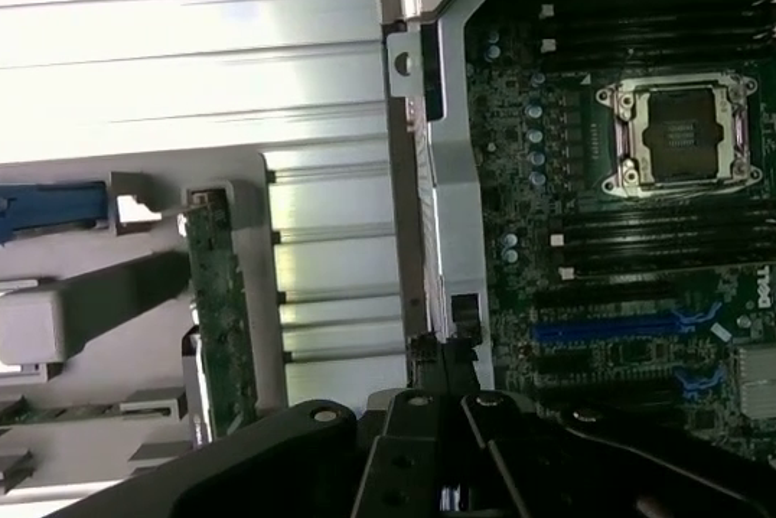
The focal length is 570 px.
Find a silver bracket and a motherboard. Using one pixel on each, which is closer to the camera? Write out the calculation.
Silver bracket: pixel (403, 44), depth ≈ 21.5 cm
Motherboard: pixel (672, 150), depth ≈ 34.9 cm
Depths: 21.5 < 34.9
Answer: silver bracket
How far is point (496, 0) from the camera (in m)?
0.344
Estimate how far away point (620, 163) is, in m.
0.349
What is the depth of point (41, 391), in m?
0.363
